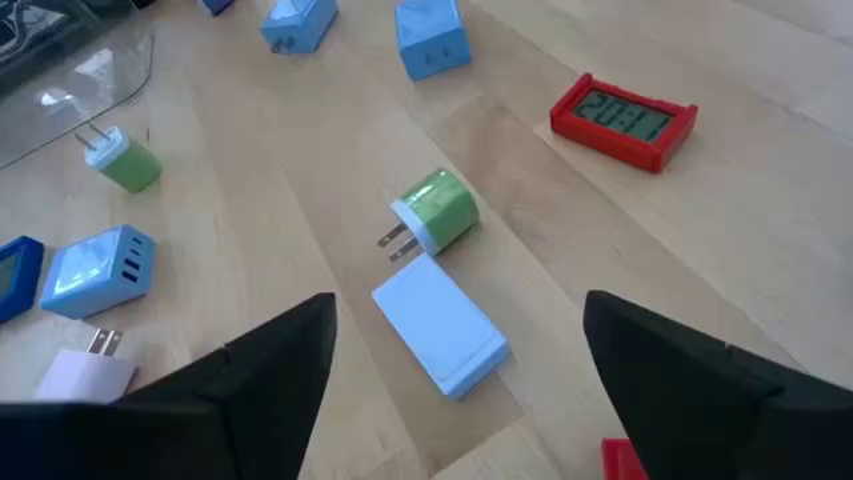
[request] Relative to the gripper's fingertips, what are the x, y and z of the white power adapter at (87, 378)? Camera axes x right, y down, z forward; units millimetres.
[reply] (-190, 57, 119)
